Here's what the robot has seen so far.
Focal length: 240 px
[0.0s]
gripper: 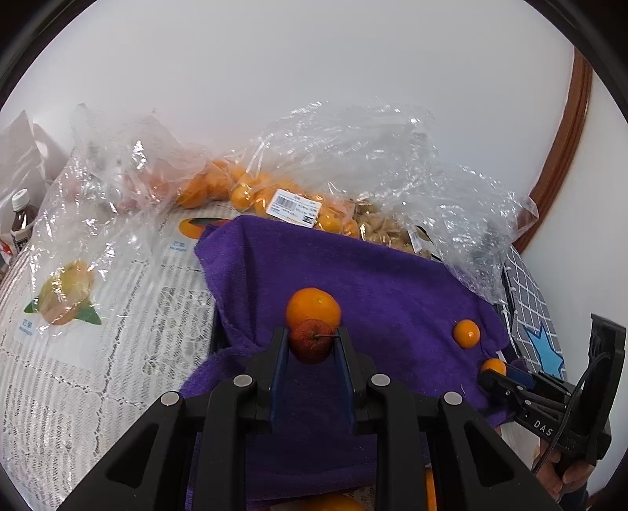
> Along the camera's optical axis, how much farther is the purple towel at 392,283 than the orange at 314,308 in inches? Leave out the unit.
4.0
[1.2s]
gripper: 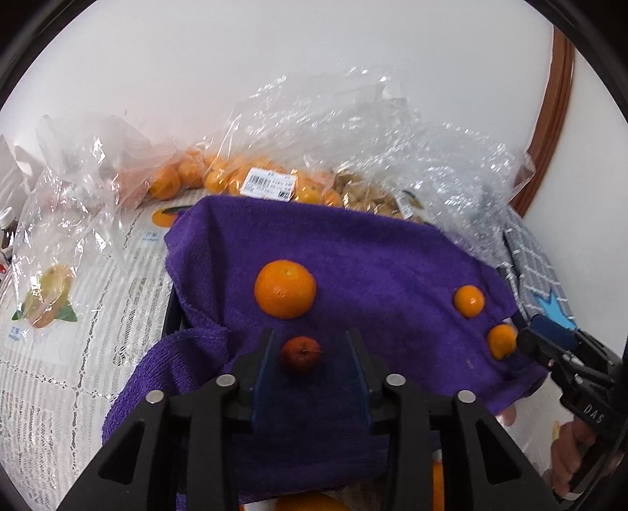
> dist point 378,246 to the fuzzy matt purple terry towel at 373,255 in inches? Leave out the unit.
0.6
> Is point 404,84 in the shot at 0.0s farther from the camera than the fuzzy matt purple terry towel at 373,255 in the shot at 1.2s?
Yes
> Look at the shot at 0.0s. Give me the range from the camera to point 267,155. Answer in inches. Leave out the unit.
10.9
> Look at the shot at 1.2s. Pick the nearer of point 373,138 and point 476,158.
point 476,158
